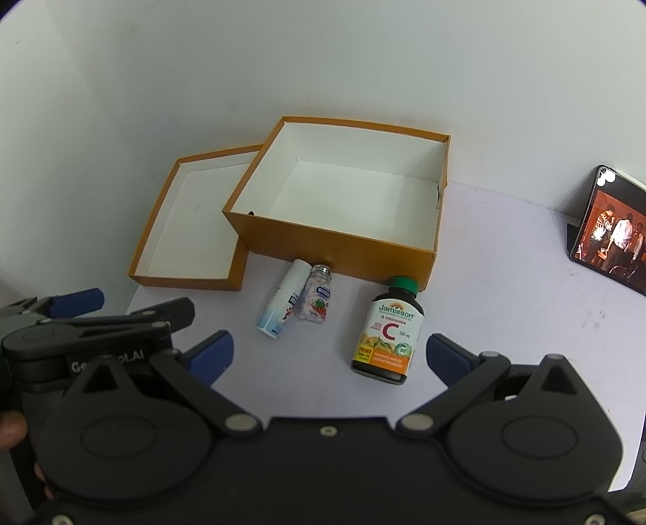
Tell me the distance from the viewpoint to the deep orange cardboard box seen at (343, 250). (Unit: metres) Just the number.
0.446
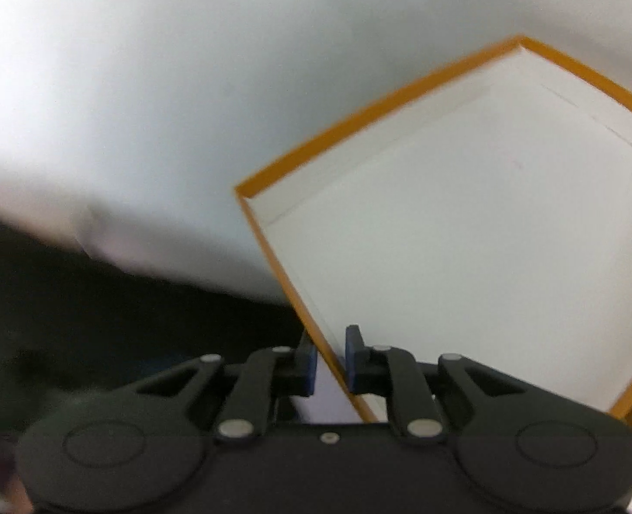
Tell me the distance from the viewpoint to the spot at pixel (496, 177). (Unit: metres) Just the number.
0.190
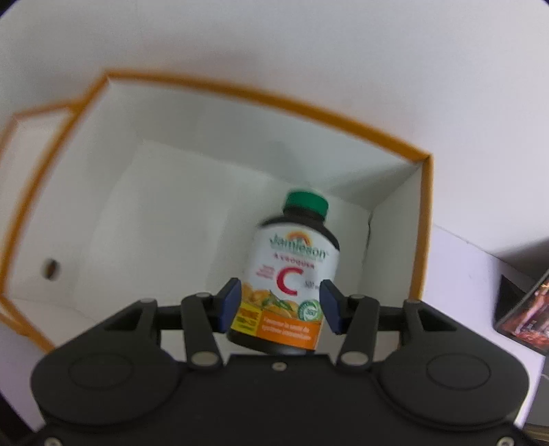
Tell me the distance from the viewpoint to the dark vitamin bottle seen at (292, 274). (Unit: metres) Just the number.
0.166
